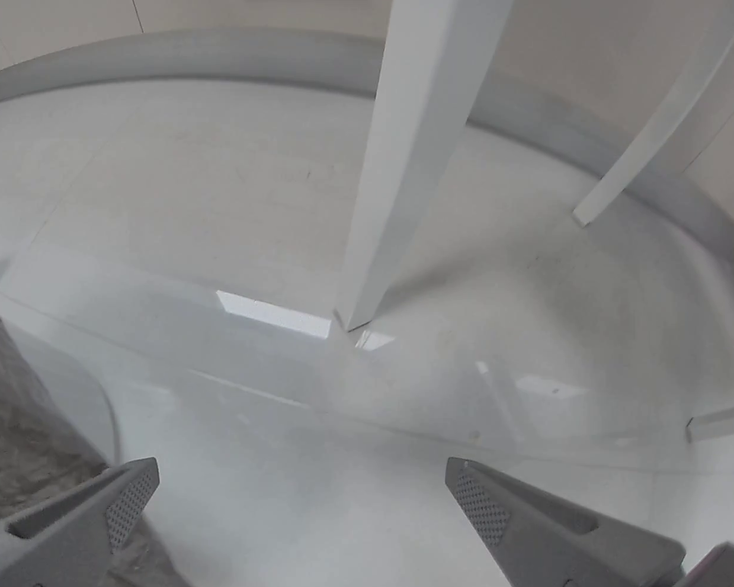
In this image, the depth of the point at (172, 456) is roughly 19.2 cm.
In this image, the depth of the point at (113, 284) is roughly 24.2 cm.
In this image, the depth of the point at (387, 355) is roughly 26.6 cm.
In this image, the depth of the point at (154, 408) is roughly 20.4 cm.
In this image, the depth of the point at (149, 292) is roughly 24.6 cm.
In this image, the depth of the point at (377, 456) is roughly 22.7 cm.
